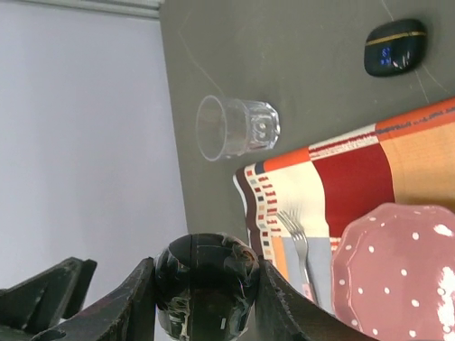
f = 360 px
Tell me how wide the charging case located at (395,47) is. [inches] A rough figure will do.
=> 2
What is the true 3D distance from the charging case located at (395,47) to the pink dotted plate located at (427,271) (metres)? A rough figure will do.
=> 0.20
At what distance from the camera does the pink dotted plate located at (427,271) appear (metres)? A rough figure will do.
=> 0.31
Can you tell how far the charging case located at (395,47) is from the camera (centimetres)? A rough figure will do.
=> 30
